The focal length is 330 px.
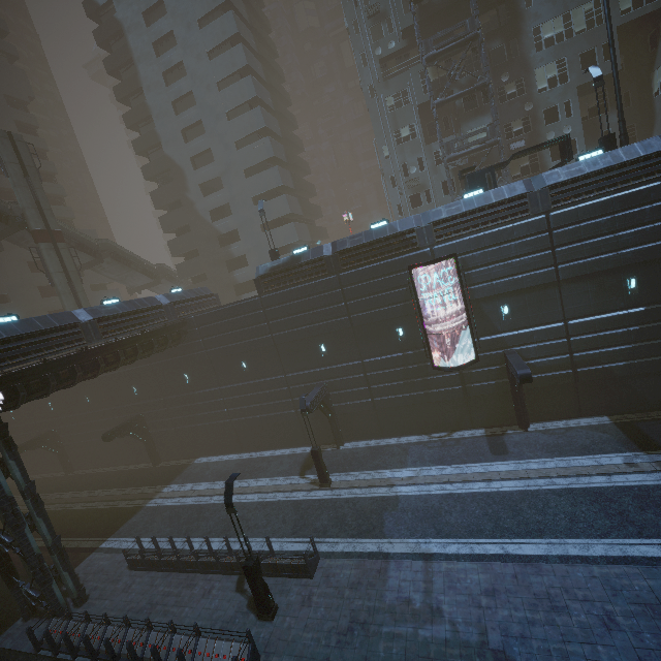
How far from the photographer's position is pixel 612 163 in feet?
54.2

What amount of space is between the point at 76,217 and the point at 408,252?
73227 millimetres

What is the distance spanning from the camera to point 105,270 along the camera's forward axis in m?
38.0

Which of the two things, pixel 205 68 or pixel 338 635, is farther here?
pixel 205 68

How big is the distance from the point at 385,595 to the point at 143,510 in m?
18.7

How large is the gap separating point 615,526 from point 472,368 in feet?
31.6

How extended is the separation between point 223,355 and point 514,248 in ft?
68.4

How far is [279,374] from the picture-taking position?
82.0 feet

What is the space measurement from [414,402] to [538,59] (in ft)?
97.4

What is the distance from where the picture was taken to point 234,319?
80.3 feet

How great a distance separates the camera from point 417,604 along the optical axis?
11789 millimetres

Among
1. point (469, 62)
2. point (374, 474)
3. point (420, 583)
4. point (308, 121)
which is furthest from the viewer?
point (308, 121)

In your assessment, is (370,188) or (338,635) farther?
(370,188)

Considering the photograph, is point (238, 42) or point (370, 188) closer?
point (238, 42)

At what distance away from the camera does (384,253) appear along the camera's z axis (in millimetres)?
20797

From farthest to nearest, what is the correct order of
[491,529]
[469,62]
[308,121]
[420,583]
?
[308,121] > [469,62] > [491,529] > [420,583]

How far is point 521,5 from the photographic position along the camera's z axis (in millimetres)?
26531

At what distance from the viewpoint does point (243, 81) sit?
112 ft

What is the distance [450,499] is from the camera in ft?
53.0

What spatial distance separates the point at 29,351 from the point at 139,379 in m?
13.9

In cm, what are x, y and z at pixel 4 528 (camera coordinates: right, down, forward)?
(-1469, 892, 1490)

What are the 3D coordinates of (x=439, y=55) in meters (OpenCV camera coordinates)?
(8.86, -22.38, 26.88)

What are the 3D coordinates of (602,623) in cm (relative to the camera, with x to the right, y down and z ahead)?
(807, 868, 980)
